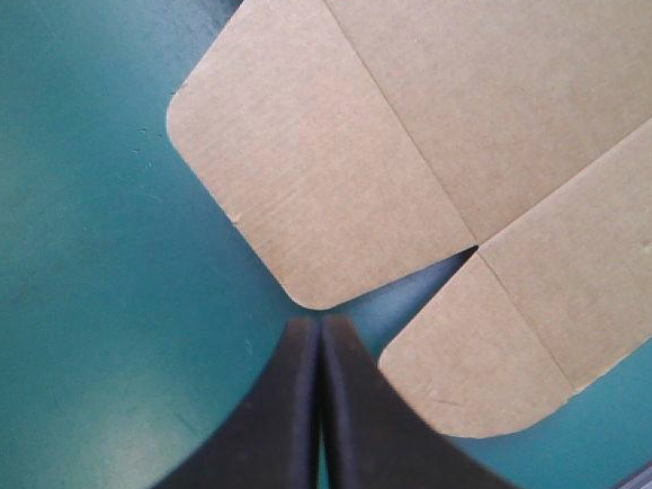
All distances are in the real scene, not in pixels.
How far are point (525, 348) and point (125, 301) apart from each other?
22.0 centimetres

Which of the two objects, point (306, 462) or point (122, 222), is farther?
point (122, 222)

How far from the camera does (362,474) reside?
66 mm

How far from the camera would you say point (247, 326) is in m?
0.32

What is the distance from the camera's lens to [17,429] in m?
0.32

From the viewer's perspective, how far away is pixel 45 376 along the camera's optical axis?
32.2cm

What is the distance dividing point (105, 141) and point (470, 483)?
32.4cm

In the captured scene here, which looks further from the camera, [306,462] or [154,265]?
[154,265]

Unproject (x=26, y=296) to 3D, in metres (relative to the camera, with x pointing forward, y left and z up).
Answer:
(0.327, 0.175, -0.030)

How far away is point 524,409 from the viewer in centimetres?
29.1

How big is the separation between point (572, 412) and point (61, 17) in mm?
382

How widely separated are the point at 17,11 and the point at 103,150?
0.11m

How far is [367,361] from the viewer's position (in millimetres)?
97

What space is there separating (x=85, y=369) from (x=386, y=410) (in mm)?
285

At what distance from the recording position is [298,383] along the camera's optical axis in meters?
0.09

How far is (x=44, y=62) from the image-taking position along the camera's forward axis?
1.125 ft

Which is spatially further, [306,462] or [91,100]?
[91,100]

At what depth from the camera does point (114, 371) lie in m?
0.32

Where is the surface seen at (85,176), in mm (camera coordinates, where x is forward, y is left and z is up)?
(334, 146, 41)

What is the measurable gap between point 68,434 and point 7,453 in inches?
1.41

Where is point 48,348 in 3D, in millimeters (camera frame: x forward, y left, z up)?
(323, 159, -60)
